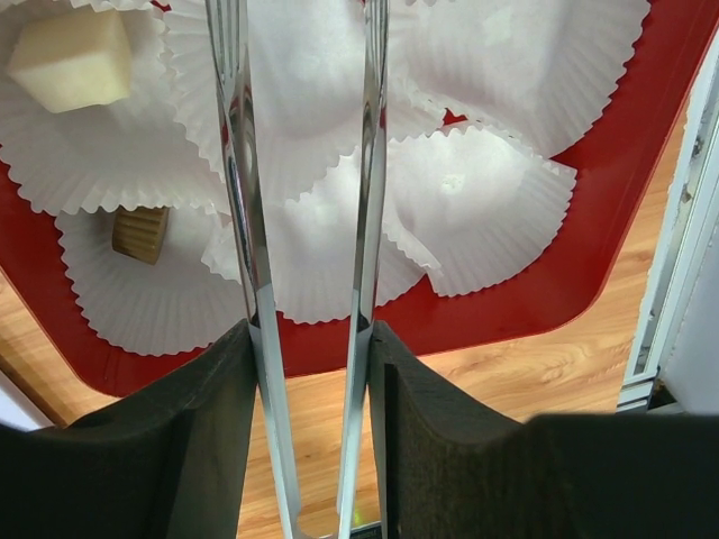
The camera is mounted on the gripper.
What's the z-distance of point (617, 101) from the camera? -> 5.9 inches
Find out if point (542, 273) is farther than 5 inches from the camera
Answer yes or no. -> yes
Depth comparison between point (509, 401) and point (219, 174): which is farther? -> point (509, 401)
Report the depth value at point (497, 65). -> 6.6 inches
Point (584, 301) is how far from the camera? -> 7.0 inches
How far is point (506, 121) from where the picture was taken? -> 6.9 inches
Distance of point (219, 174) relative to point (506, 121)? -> 4.0 inches
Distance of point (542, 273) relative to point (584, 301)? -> 1.0 inches
